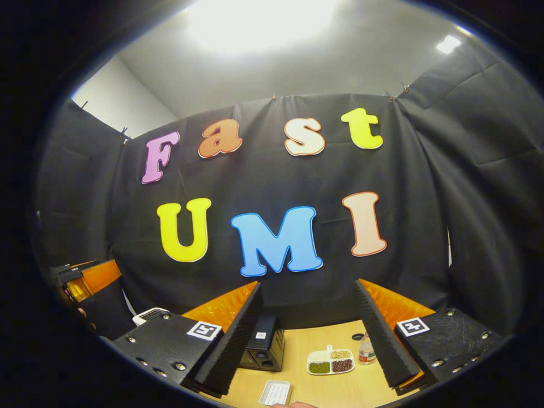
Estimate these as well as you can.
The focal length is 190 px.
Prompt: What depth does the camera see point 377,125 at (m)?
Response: 0.759

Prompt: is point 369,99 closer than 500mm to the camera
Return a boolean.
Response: false

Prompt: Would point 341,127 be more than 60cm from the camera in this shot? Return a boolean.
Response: true

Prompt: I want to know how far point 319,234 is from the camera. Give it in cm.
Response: 67.9

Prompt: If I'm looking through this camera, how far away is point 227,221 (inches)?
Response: 29.1

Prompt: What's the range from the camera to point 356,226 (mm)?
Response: 659

